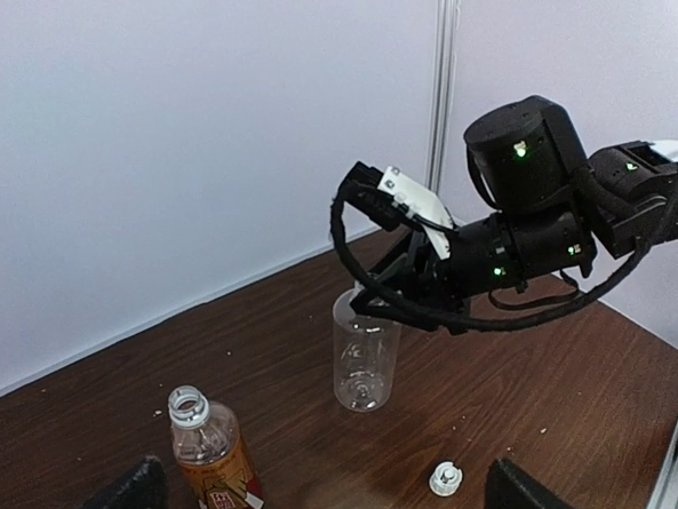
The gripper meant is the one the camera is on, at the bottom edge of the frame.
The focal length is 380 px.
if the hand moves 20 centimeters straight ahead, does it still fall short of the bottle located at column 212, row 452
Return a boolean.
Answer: False
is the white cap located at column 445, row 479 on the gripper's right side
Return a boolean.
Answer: True
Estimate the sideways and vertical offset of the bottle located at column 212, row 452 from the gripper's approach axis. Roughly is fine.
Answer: Left 9 centimeters, down 14 centimeters
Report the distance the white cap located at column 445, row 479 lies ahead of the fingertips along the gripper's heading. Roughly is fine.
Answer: 18 centimeters
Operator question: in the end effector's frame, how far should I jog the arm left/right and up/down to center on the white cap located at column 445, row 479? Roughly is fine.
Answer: Right 13 centimeters, down 25 centimeters
